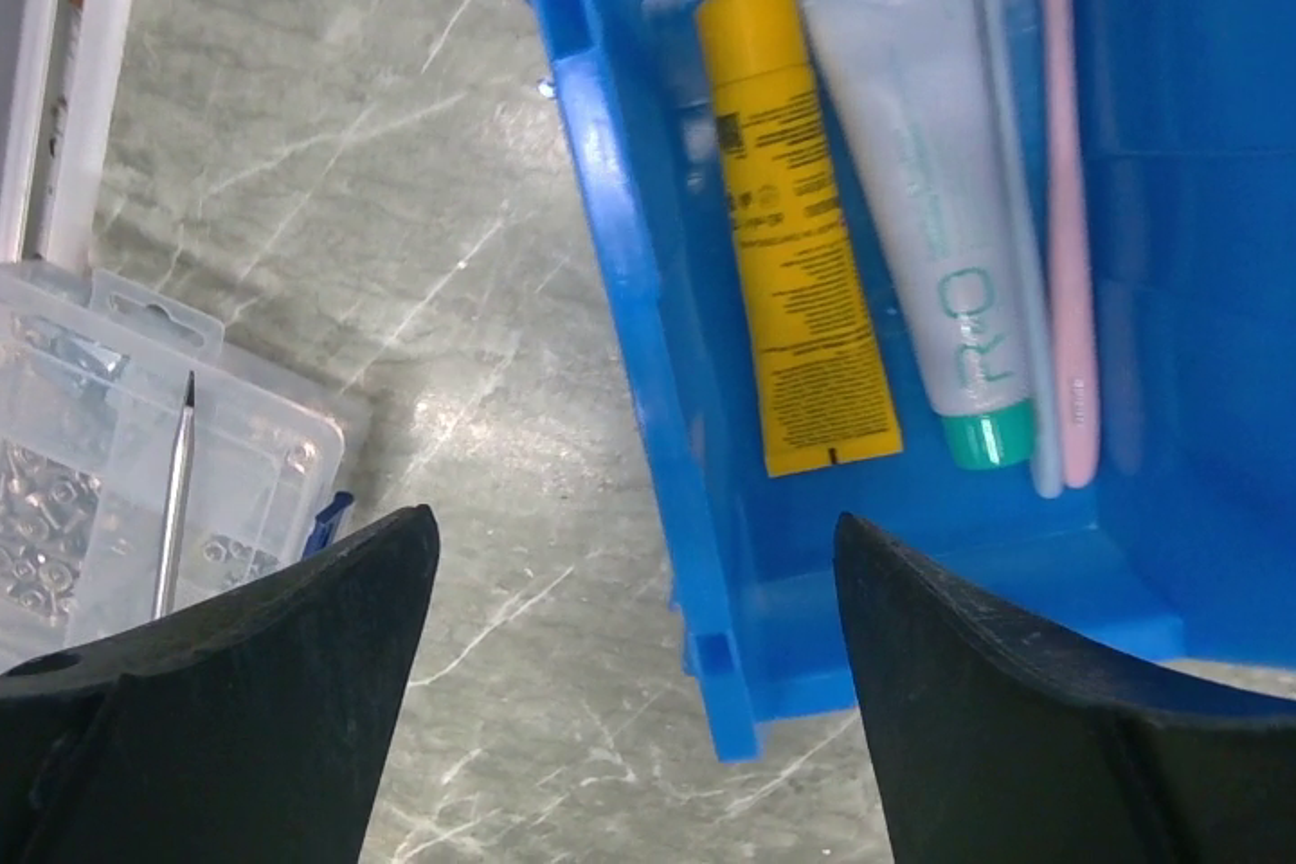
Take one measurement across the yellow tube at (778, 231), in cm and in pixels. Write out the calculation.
Physical size ≈ 3.2 cm
Endpoints: (735, 240), (843, 219)
Size in pixels = √((843 − 735)² + (240 − 219)²) = 110 px
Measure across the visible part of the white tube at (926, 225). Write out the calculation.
Physical size ≈ 3.9 cm
Endpoints: (881, 241), (1010, 198)
Size in pixels = √((1010 − 881)² + (241 − 198)²) = 136 px
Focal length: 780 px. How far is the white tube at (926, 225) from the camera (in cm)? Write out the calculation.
Distance = focal length × physical size / size in pixels = 780 × 3.9 / 136 = 22.4 cm
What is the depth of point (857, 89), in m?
0.228
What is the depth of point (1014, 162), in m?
0.231
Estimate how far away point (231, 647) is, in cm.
8.0
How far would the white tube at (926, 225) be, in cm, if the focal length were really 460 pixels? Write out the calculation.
Distance = focal length × physical size / size in pixels = 460 × 3.9 / 136 = 13.2 cm
